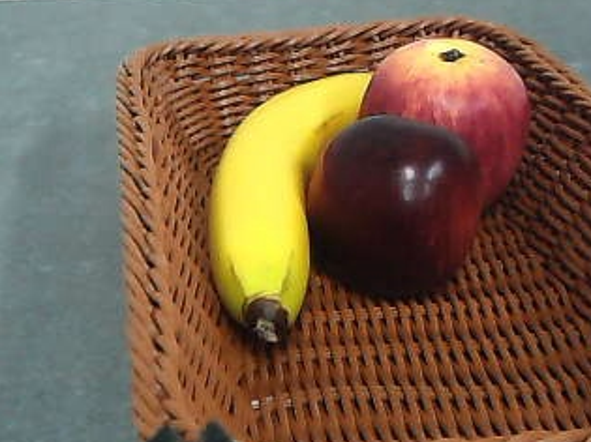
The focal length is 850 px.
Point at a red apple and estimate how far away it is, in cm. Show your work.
Pixel: (453, 85)
Edge pixels: (388, 55), (522, 152)
Apparent size = √((522 - 388)² + (152 - 55)²) = 165 px
True size ≈ 6.7 cm
Depth = focal length × true size / apparent size = 850 × 6.7 / 165 = 34.5 cm
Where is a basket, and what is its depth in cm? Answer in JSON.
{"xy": [582, 386], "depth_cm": 28.1}
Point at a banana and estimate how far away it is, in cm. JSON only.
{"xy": [265, 165], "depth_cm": 33.0}
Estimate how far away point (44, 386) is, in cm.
30.8
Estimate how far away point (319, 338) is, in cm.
30.7
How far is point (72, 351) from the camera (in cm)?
32.4
